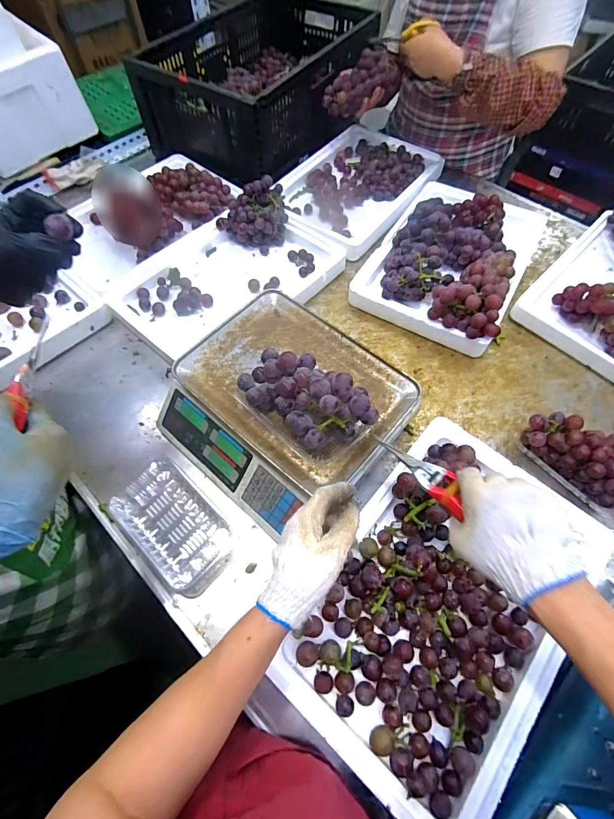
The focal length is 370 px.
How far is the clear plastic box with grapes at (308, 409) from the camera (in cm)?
50.6
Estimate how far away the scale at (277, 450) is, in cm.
60.6
